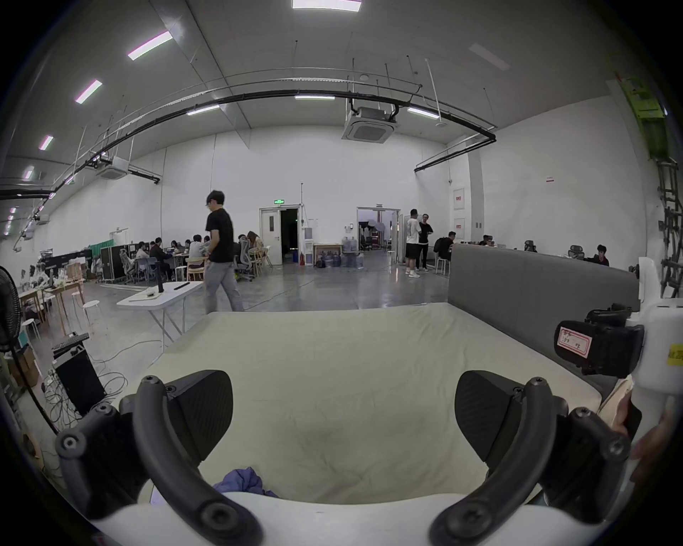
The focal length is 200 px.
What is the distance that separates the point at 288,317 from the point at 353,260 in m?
5.286

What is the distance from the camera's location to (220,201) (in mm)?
1983

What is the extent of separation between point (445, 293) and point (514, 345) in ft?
10.038

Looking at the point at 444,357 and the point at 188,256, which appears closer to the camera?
the point at 444,357

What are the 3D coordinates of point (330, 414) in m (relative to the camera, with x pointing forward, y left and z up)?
(0.551, 0.037, -0.455)

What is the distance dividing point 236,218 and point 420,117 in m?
7.591

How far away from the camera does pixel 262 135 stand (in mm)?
6093

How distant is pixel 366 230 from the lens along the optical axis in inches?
321.19

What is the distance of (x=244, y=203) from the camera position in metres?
6.504

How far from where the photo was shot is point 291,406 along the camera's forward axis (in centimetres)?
58.1

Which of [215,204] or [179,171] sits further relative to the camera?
[179,171]

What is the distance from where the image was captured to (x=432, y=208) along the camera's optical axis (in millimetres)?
7616

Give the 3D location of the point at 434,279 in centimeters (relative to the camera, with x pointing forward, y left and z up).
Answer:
(483.5, -238.0, -16.1)

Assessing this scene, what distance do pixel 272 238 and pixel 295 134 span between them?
404.3 centimetres

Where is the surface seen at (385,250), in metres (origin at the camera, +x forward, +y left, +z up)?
(8.396, -1.845, 0.998)

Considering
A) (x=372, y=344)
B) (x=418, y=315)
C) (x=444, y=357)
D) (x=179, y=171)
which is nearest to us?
(x=444, y=357)

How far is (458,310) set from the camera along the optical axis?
139.7 centimetres

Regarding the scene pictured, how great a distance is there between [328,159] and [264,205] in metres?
2.897

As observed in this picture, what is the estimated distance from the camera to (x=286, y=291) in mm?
3875

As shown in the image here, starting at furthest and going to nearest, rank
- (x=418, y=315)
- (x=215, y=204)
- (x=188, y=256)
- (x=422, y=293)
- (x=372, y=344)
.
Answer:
(x=188, y=256) > (x=422, y=293) > (x=215, y=204) > (x=418, y=315) > (x=372, y=344)

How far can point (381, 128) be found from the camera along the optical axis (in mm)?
3426

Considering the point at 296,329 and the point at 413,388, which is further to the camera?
the point at 296,329

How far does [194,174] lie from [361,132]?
21.658ft
